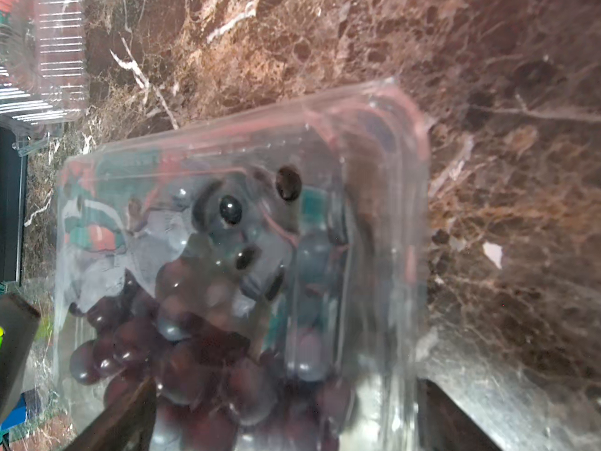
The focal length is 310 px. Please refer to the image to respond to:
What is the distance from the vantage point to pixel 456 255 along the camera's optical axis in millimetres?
120

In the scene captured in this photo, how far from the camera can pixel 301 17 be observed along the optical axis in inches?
6.02

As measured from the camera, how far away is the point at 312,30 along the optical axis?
5.90 inches

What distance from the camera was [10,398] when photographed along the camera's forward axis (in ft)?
0.439

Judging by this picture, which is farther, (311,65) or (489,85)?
(311,65)

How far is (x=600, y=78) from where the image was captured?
97mm

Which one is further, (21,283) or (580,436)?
(21,283)

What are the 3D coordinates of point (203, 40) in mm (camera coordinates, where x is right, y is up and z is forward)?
(-64, 112, 196)

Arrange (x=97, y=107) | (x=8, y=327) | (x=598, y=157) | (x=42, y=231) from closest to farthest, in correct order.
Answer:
(x=598, y=157), (x=8, y=327), (x=97, y=107), (x=42, y=231)

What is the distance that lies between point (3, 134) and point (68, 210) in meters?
0.189

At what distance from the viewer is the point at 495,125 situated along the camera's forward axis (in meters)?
0.112

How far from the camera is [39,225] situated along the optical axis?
1.324ft

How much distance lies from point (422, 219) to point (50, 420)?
0.525 metres

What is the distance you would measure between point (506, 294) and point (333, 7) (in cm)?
13.2

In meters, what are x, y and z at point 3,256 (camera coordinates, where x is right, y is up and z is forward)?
(-0.448, -0.043, 0.438)

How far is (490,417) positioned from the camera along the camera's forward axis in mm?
116

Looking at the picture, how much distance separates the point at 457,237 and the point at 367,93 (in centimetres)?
6.6

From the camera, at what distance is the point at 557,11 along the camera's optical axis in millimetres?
101

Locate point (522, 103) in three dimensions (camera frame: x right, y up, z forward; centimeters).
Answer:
(7.3, 3.8, 10.7)

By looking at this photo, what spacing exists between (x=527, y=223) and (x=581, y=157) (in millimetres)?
23

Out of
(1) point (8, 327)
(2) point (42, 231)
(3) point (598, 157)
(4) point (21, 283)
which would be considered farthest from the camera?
(4) point (21, 283)

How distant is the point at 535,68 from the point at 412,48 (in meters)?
0.041

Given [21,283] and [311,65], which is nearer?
[311,65]
